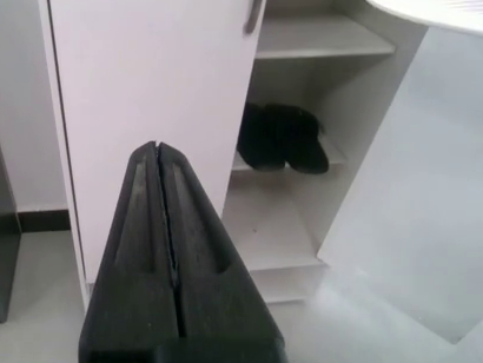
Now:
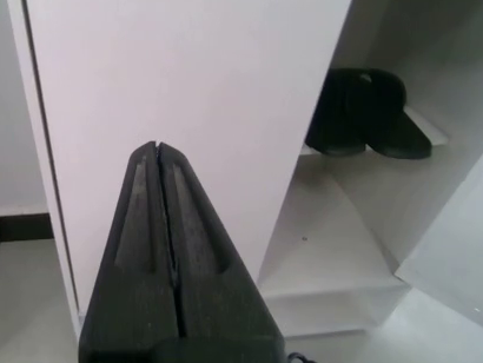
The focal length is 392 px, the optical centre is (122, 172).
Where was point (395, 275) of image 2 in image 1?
[317, 257]
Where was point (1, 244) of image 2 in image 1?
[23, 234]
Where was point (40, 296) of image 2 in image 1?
[54, 274]
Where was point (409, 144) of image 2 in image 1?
[316, 162]
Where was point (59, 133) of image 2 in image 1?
[78, 159]
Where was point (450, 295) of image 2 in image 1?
[350, 269]
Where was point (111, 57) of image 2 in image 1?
[111, 116]
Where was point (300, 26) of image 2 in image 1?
[222, 99]
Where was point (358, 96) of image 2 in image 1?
[287, 127]
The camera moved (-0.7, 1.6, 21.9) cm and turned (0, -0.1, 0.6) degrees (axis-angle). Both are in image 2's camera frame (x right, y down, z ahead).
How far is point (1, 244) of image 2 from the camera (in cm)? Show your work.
In image 1: (23, 234)
Lens distortion: small
Corrected for the turn = (23, 234) rotated by (0, 0.1, -0.6) degrees = (24, 235)
Disparity in x = 24 - 1 = 23 px
Pixels from centre = 24 - 122 = -98 px
Depth = (focal length * move right - pixels from centre * move ahead) / disparity = (392 * (-0.7) - (-98) * 21.9) / 23 = (-274.4 - (-2146.2)) / 23 = 1871.8 / 23 = 81.4 cm
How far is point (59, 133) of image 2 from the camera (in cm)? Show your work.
In image 1: (78, 159)
Lens distortion: small
Corrected for the turn = (78, 159) rotated by (0, 0.1, -0.6) degrees = (79, 159)
Disparity in y = 159 - 133 = 26 px
Pixels from centre = 159 - 172 = -13 px
Depth = (focal length * move down - pixels from centre * move ahead) / disparity = (392 * 1.6 - (-13) * 21.9) / 26 = (627.2 - (-284.7)) / 26 = 911.9 / 26 = 35.1 cm
